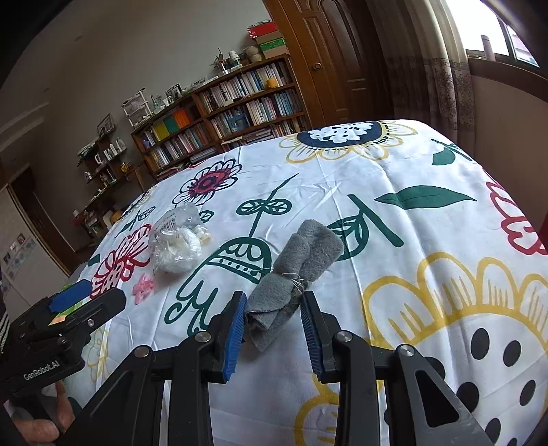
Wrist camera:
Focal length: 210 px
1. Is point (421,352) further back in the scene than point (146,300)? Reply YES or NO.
NO
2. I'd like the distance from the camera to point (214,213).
Depth: 26.5cm.
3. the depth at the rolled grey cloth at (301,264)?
It's 12.8cm away.
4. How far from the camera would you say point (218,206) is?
27.7cm, roughly.
